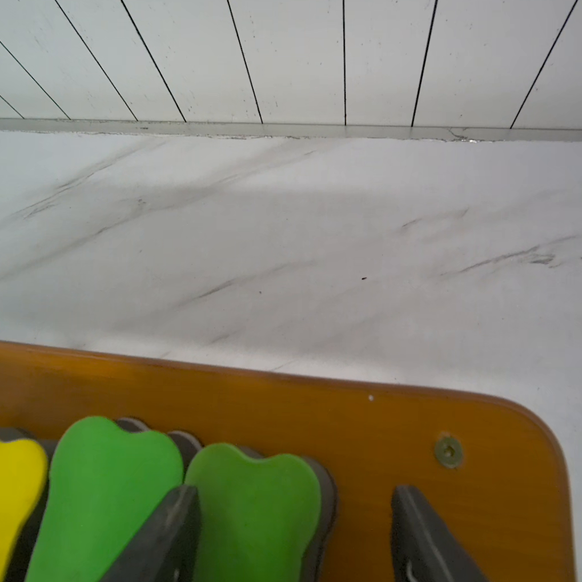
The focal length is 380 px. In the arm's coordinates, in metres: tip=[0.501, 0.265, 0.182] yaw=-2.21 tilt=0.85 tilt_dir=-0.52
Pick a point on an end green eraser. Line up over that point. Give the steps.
End green eraser: pixel (259, 516)
Going straight down, the gripper lands at: (296, 508)
Offset right in the image ≈ -0.009 m
Offset up in the image ≈ -0.002 m
Image right, in the arm's axes = (cos(yaw), sin(yaw)) = (cos(-2.21), sin(-2.21)) = (-0.597, -0.803)
Image up, in the arm's axes = (-sin(yaw), cos(yaw)) = (0.803, -0.597)
Move = offset right × image right + offset up × image up = -0.009 × (-0.597, -0.803) + (-0.002) × (0.803, -0.597) = (0.004, 0.008) m
New position = tip + move = (0.501, 0.265) + (0.004, 0.008) = (0.505, 0.273) m
Length of the move = √(0.004² + 0.008²) = 0.009 m
Lined up to begin with (within 0.02 m)? 0.009 < 0.02, so yes
